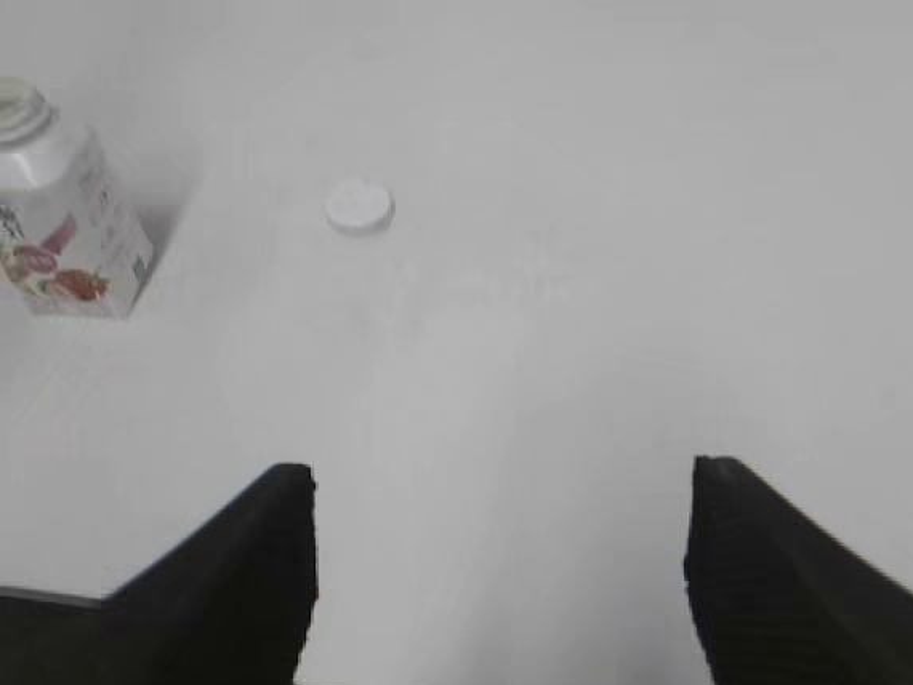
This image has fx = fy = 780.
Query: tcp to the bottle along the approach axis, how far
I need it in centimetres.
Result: 27.3
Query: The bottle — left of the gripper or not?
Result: yes
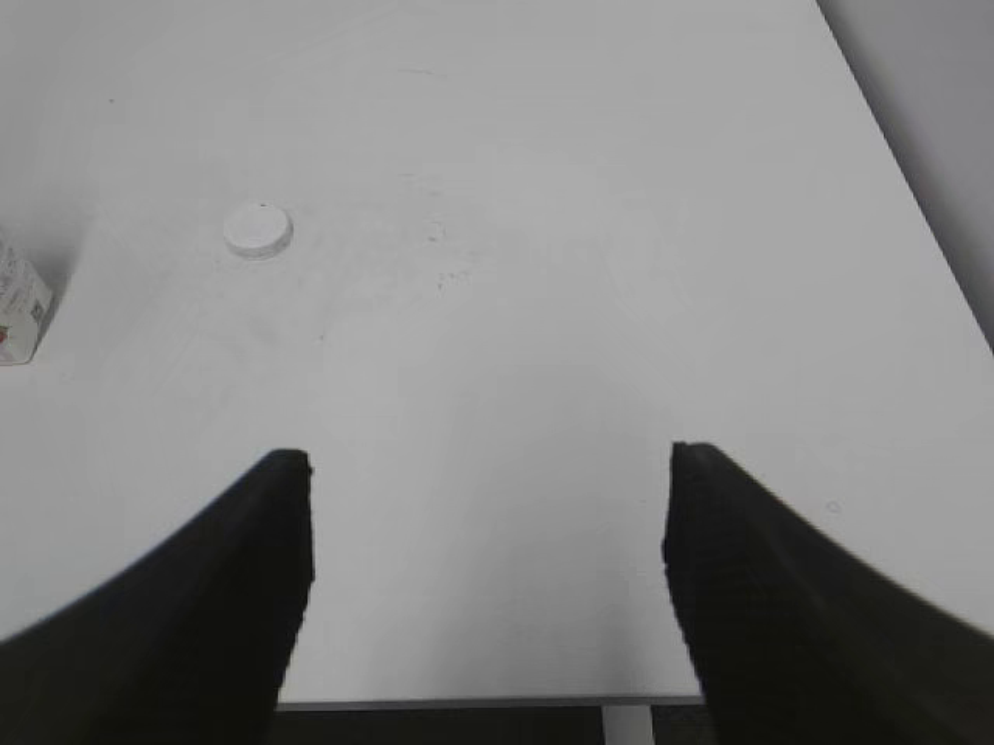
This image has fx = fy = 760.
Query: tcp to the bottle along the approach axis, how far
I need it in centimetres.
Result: 28.0
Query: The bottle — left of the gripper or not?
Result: yes
